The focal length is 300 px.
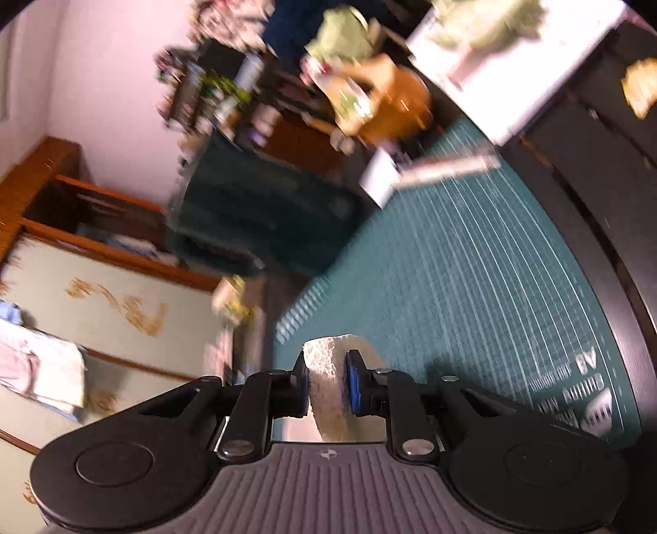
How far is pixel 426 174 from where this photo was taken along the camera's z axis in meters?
0.270

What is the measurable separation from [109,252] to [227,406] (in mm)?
2242

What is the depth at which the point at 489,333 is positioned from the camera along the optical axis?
7.15 inches

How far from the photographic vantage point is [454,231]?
0.235m

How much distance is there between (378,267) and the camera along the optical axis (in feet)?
1.050

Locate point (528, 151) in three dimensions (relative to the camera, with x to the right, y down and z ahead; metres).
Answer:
(0.151, -0.102, 0.178)

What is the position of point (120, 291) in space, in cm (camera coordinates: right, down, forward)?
(-139.4, 2.8, 169.5)

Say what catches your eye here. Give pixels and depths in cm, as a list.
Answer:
- mat (472, 267): 21.0 cm
- wooden cabinet (82, 213): 221.0 cm

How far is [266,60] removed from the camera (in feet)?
4.192

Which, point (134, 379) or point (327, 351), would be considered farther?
point (134, 379)

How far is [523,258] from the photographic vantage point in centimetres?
17.0

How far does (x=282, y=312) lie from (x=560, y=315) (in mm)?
462

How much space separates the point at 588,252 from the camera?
129mm

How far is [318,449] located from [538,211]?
197mm

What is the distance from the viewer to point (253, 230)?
37.1 centimetres

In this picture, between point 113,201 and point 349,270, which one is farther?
point 113,201

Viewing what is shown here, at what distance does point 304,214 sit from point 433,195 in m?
0.168

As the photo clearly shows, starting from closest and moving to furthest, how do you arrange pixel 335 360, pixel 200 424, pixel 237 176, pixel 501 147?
pixel 200 424
pixel 335 360
pixel 501 147
pixel 237 176
